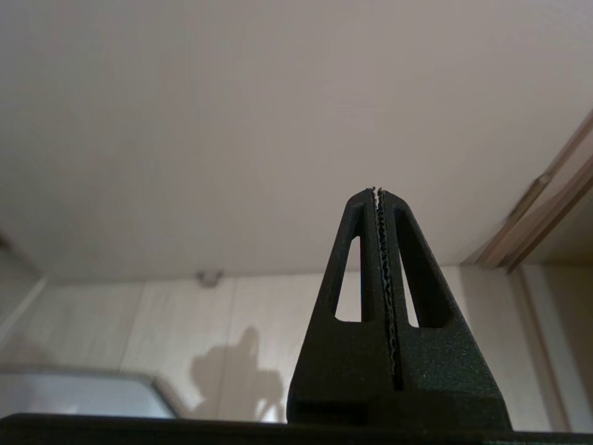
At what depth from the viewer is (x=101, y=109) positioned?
52.6 centimetres

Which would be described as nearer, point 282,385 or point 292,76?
point 292,76

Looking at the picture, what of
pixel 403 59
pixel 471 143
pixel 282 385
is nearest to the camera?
pixel 403 59

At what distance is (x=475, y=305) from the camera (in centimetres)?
87.4

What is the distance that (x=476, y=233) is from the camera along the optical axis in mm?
790

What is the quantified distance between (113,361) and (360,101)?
68.2cm

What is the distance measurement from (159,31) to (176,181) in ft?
0.821

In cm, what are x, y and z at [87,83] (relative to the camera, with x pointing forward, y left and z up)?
(49.5, 24.7, 16.6)

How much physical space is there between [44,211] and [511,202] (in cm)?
81.8

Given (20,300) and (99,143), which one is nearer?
(99,143)

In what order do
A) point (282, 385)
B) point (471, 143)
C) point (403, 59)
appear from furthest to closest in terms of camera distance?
1. point (282, 385)
2. point (471, 143)
3. point (403, 59)

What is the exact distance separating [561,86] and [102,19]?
0.550 meters

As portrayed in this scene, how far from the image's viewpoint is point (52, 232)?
0.757m

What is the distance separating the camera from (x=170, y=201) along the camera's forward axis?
2.254 feet

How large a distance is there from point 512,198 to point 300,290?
468 mm

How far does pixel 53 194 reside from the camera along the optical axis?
66.7 cm

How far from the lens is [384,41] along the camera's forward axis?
44.3 cm

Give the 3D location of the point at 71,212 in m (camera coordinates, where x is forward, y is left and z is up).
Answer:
(0.709, 0.379, 0.017)

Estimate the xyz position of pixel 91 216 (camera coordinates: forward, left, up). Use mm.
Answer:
(719, 353, 11)

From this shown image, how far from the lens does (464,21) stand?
419 millimetres

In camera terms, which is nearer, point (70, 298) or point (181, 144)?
point (181, 144)

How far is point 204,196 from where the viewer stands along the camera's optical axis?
675mm

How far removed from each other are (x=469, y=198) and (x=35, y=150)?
0.683m
